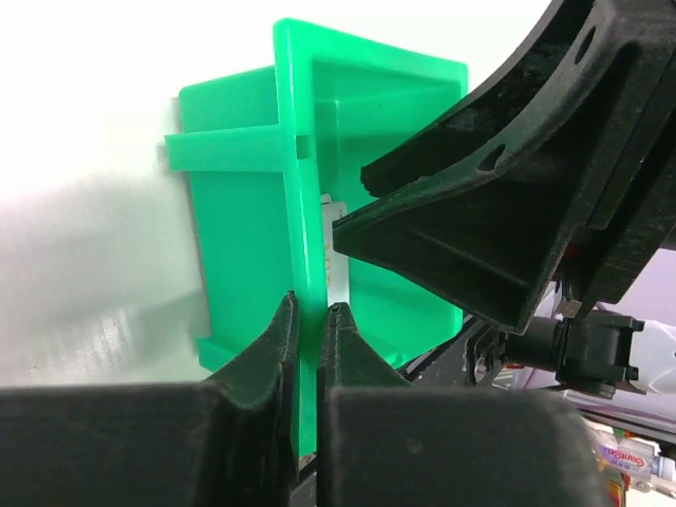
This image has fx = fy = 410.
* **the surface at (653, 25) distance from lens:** 76 mm
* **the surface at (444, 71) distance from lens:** 181 mm
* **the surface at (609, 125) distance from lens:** 86 mm
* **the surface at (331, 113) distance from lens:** 233 mm
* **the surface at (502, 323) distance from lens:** 144 mm
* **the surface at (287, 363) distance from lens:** 88 mm
